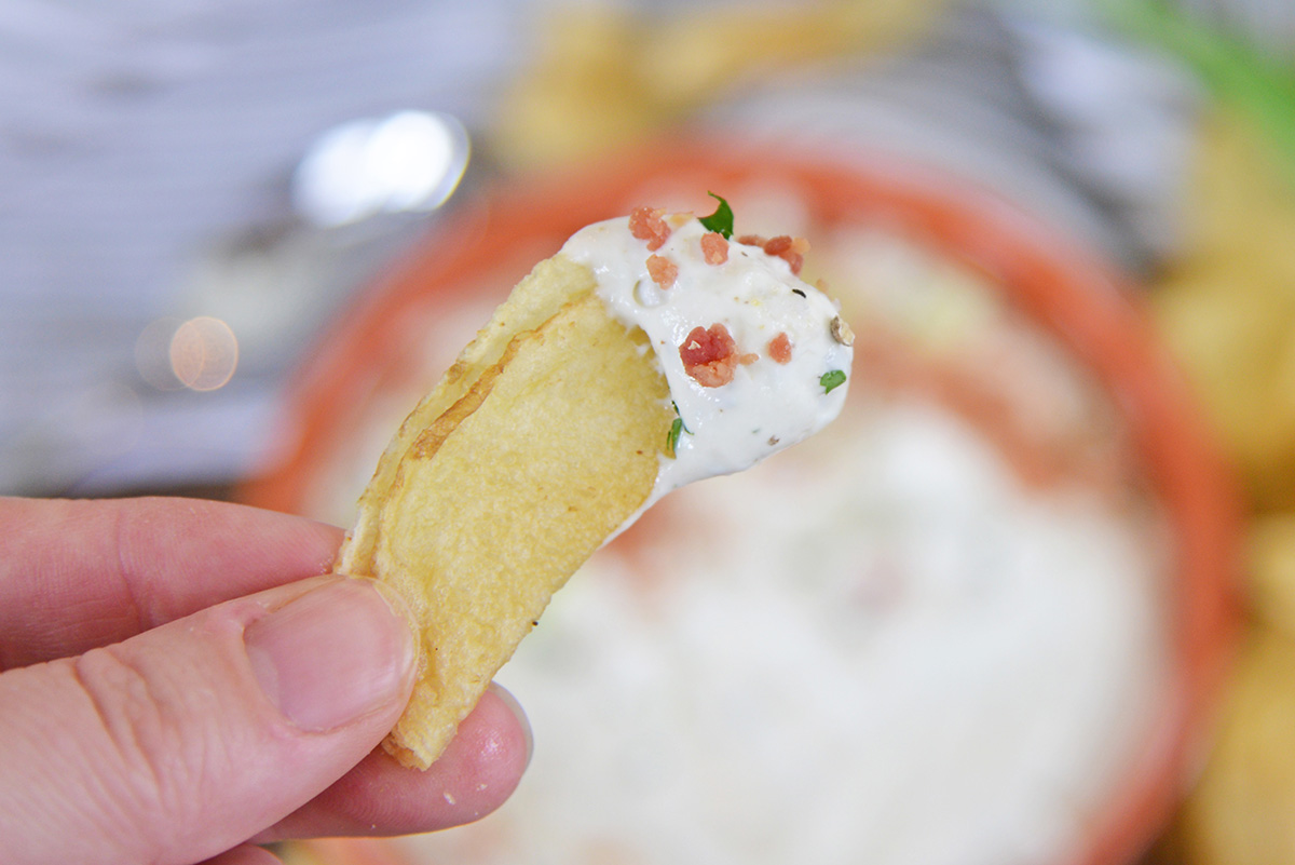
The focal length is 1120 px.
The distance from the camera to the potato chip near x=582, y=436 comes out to 95mm.
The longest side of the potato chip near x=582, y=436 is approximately 53mm.
